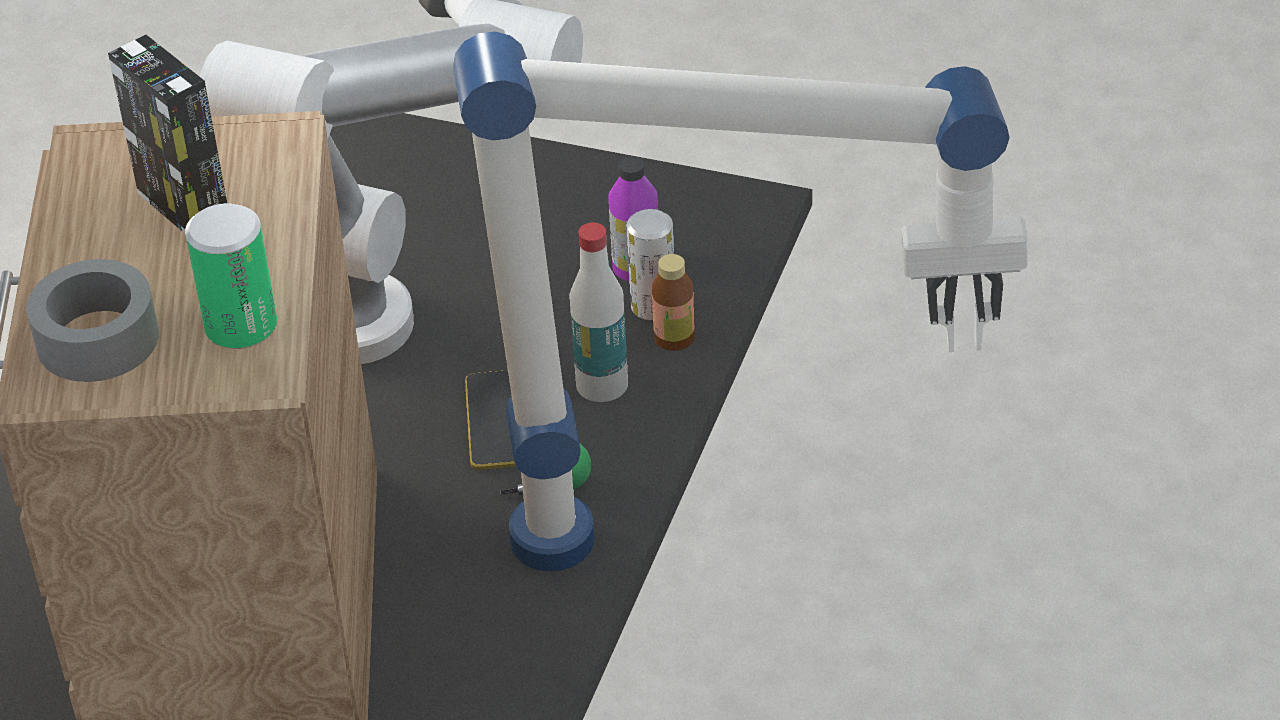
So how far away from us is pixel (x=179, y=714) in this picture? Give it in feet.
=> 8.8 ft
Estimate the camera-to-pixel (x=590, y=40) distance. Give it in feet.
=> 16.0 ft
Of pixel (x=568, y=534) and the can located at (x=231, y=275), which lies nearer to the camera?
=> The can located at (x=231, y=275)
